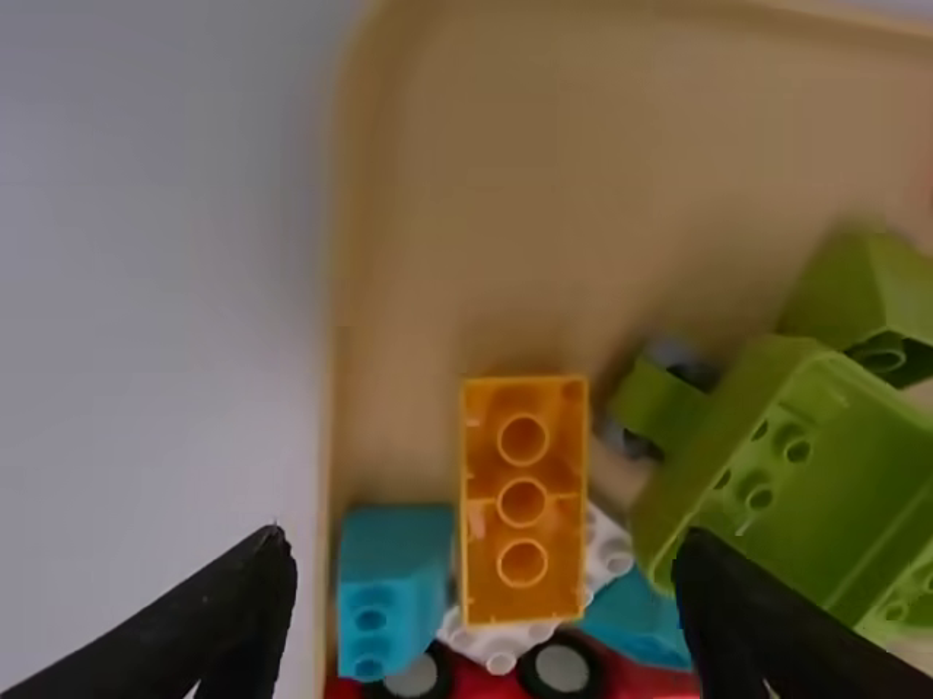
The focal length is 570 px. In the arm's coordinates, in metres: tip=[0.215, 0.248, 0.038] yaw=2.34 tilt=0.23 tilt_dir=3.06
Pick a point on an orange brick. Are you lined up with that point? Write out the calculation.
Orange brick: at (522, 437)
Going straight down, the gripper lands at: (439, 405)
Error right in the image: about 0.021 m
Error up in the image: about -0.003 m
Image right, in the arm's axes = (cos(yaw), sin(yaw)) = (cos(2.34), sin(2.34)) = (-0.696, 0.718)
Image up, in the arm's axes = (-sin(yaw), cos(yaw)) = (-0.718, -0.696)
Move = error right * image right + error up * image up = 0.021 * (-0.696, 0.718) + (-0.003) * (-0.718, -0.696) = (-0.012, 0.017) m
Goal = tip + move = (0.215, 0.248) + (-0.012, 0.017) = (0.203, 0.265) m
Distance to move = sqrt((-0.012)^2 + 0.017^2) = 0.021 m
Lined up (within 0.02 m)? 0.021 >= 0.02, so no
